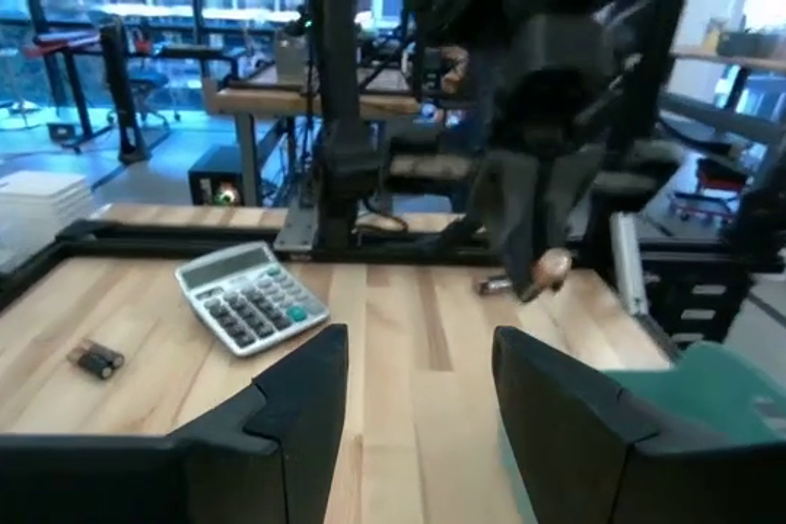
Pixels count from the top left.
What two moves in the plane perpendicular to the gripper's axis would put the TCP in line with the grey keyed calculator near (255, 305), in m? You'd move 0.151 meters left and 0.162 meters down.
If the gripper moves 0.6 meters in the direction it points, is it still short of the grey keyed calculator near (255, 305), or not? No
